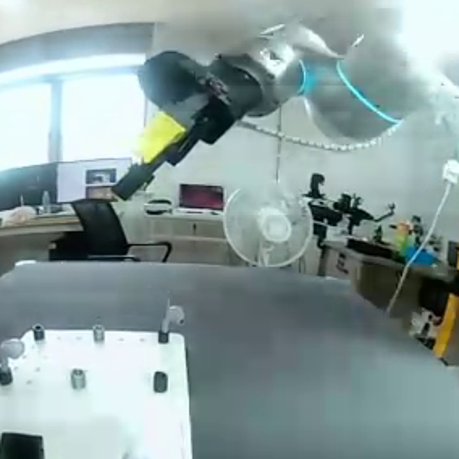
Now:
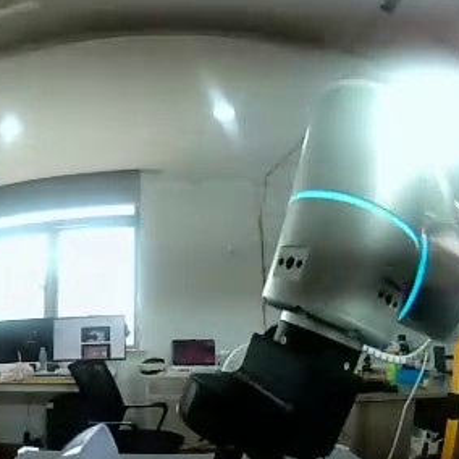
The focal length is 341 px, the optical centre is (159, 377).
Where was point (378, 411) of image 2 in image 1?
[383, 276]
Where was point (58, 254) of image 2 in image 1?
[63, 103]
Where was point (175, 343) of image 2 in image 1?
[183, 187]
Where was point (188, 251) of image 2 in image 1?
hidden
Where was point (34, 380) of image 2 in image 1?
[37, 222]
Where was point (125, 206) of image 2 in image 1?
[134, 55]
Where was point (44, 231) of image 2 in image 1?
[47, 83]
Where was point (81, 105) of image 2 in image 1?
out of view
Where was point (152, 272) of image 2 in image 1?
hidden
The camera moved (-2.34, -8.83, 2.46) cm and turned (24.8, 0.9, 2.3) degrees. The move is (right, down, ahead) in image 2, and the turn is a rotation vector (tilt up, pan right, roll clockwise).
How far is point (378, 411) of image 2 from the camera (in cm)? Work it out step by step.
In image 1: (383, 276)
Lens distortion: too large to triangulate
Depth by eye ~ 132.1 cm
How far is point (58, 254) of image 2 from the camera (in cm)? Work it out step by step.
In image 1: (63, 103)
Lens distortion: too large to triangulate
Depth by eye ~ 286.7 cm
